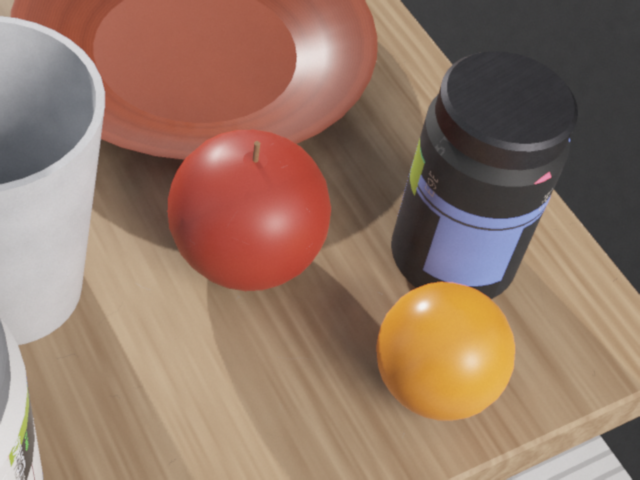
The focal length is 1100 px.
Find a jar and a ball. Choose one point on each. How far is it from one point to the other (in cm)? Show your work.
Jar: pixel (483, 172), depth ≈ 43.2 cm
Ball: pixel (445, 351), depth ≈ 42.5 cm
Offset in the image plane ≈ 7.2 cm
Depth offset = 43.2 - 42.5 = 0.7 cm
Straight-line distance = sqrt(offset in the image plane^2 + depth offset^2) = sqrt(7.2^2 + 0.7^2) = 7.2 cm
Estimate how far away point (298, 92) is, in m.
0.566
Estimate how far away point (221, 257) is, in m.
0.453
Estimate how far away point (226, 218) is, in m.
0.447
